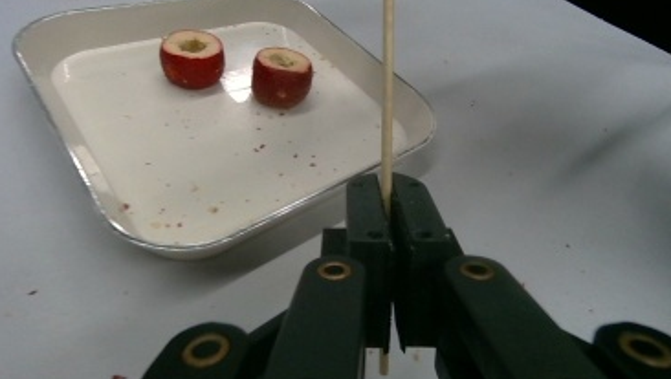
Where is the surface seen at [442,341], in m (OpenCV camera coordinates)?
(0.020, 0.028, 0.073)

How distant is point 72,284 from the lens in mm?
124

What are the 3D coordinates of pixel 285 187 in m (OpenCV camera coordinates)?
(-0.021, -0.001, 0.163)

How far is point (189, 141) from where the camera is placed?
0.17 meters

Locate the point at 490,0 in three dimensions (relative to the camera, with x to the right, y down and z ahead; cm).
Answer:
(14.7, -17.9, 37.1)

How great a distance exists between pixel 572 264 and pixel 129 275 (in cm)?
17.6

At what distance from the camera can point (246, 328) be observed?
12.6 cm

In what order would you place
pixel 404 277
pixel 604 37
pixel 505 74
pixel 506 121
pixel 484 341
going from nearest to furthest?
pixel 484 341
pixel 404 277
pixel 506 121
pixel 505 74
pixel 604 37

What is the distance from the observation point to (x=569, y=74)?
30.0 cm

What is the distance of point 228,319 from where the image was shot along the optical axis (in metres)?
0.13

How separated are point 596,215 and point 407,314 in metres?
0.17

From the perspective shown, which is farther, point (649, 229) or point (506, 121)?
point (506, 121)

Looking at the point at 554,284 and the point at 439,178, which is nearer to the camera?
the point at 554,284

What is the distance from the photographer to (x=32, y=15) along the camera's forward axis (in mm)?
209

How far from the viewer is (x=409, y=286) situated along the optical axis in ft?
0.24

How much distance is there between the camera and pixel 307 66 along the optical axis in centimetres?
18.8

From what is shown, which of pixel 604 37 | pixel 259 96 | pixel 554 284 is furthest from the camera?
pixel 604 37

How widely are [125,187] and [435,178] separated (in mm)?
133

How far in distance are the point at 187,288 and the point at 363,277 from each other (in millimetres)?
84

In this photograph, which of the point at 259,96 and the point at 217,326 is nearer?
the point at 217,326

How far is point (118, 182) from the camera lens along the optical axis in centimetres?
14.9

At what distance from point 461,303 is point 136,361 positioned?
0.10 m

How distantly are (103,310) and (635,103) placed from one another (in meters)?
0.35
